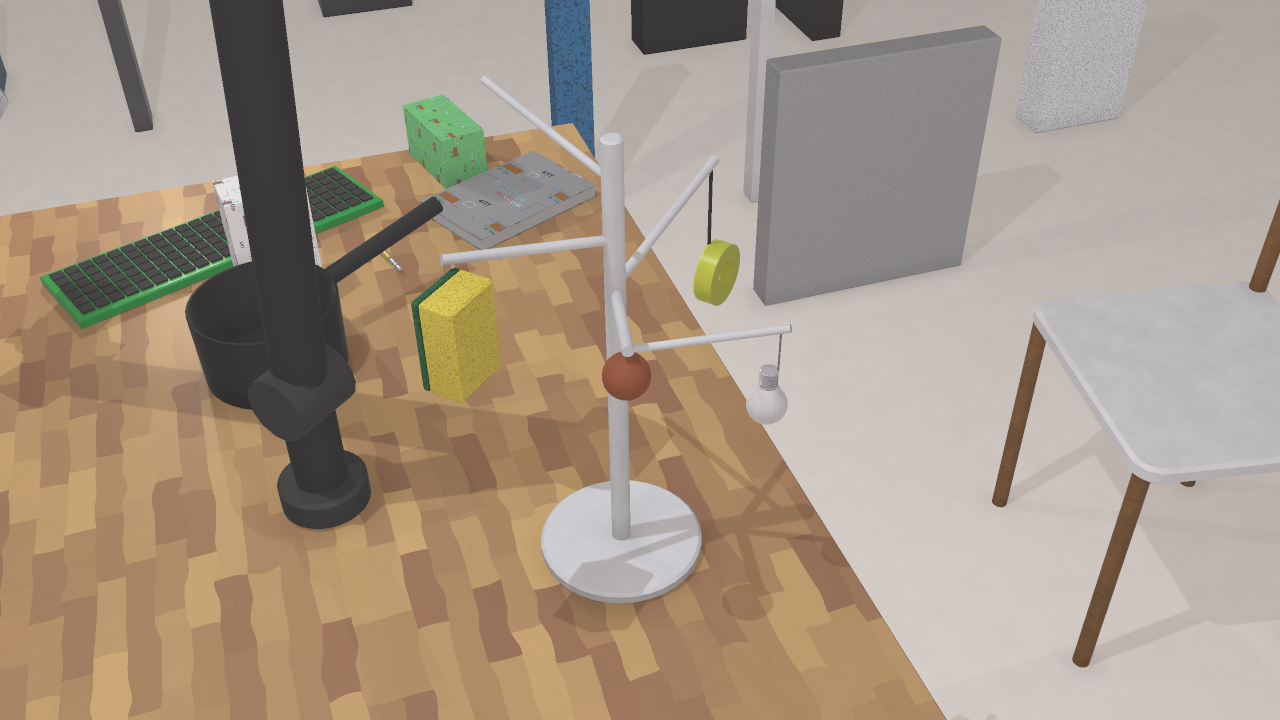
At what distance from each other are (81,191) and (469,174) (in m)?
1.99

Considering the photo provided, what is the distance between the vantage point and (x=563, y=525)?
1.25 meters

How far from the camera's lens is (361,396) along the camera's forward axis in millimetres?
1436

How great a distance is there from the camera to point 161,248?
1.65 meters

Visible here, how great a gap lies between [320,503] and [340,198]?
634 mm

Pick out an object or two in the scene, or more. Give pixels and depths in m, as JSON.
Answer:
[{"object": "keyboard", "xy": [185, 254], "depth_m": 1.642}, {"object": "bulb", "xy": [767, 397], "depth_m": 1.083}]

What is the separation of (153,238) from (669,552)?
2.911ft

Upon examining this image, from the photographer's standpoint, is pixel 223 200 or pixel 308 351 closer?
pixel 308 351

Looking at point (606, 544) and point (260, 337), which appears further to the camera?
point (260, 337)

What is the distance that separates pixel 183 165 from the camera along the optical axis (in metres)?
3.44

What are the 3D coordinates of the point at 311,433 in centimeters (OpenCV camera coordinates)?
(-31.9, 7.1, 121.3)

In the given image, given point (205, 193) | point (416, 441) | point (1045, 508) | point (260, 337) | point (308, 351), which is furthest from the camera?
point (1045, 508)

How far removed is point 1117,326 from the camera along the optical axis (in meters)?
2.06

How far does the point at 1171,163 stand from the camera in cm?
340.9

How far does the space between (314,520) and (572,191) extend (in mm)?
678

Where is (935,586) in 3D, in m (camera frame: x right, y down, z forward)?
(0.527, 0.404, 2.228)

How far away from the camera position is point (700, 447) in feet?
4.47

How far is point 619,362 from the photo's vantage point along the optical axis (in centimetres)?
98.7
